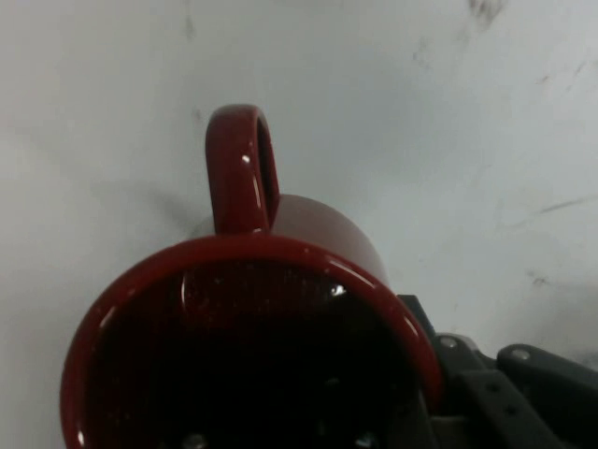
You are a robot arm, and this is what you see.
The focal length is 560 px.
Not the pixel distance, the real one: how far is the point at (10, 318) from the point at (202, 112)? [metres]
0.147 m.
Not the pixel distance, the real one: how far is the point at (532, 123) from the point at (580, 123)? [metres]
0.023 m.
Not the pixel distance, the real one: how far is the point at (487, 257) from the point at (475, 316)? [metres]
0.029 m.
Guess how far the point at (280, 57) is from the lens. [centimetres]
28.0 cm.
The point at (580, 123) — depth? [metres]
0.266 m.
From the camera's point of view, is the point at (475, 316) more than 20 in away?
No.
